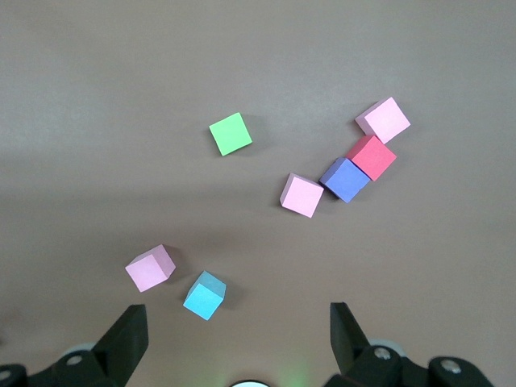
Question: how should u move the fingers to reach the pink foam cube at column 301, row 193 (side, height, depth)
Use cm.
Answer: right: 9.1 centimetres; up: 1.4 centimetres; forward: 41.3 centimetres

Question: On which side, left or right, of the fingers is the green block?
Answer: left

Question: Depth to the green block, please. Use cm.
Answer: 56.6 centimetres

